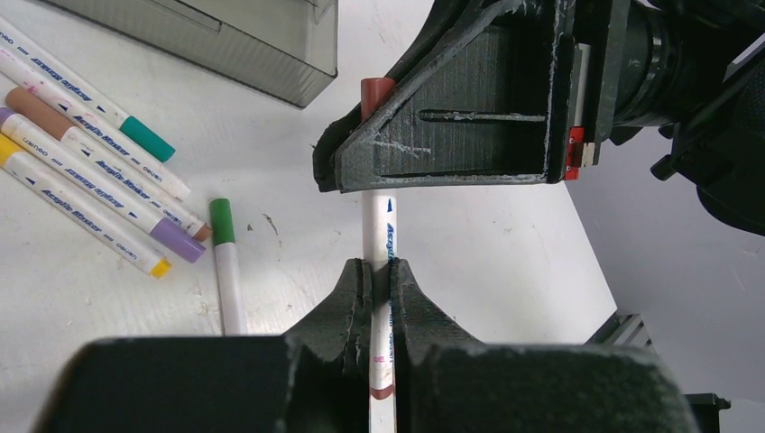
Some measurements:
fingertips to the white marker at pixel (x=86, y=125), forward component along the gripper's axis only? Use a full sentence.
The white marker at pixel (x=86, y=125) lies ahead of the gripper tips, along the gripper axis, by 0.100 m.
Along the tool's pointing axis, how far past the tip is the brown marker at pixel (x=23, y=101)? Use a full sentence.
The approach-axis offset between the TCP and the brown marker at pixel (x=23, y=101) is 0.097 m.
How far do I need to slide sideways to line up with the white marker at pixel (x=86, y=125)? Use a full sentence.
Centering the tool tip on the white marker at pixel (x=86, y=125) calls for a sideways translation of 0.171 m left.
